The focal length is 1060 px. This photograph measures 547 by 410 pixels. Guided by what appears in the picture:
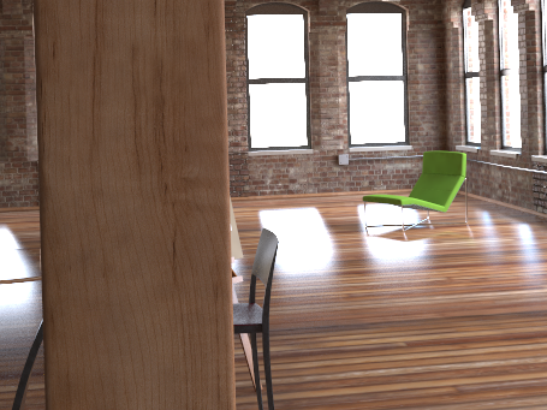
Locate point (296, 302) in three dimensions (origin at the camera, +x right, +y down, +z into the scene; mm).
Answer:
(166, 684, 7648)

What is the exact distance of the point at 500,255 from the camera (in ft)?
30.9

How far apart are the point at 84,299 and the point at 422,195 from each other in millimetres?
10407

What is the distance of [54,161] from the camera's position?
166 centimetres

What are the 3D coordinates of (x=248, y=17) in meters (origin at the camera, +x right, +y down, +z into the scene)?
(-0.37, -2.73, 15.42)

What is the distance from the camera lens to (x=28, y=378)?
3.58 metres

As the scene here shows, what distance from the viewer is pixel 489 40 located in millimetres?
13732

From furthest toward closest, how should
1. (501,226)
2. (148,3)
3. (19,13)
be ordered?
(19,13) → (501,226) → (148,3)

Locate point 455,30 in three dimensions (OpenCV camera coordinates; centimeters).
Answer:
(263, -252, 1519)

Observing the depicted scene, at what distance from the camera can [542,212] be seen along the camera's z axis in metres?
12.1

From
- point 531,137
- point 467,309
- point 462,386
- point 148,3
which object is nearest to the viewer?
point 148,3

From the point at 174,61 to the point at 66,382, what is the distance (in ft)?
1.71

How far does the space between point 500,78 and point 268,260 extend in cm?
1060

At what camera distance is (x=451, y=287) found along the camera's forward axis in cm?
795

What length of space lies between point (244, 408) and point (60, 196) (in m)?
3.60

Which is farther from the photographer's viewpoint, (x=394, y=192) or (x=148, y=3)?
(x=394, y=192)

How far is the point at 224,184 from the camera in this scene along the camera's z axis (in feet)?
5.58

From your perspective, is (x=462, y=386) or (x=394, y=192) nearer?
(x=462, y=386)

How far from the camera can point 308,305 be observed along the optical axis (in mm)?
7503

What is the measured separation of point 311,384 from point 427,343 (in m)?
1.04

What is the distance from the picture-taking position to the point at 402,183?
15.8 m

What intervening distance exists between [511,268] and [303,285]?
176 centimetres

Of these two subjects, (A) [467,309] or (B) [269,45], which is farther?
(B) [269,45]
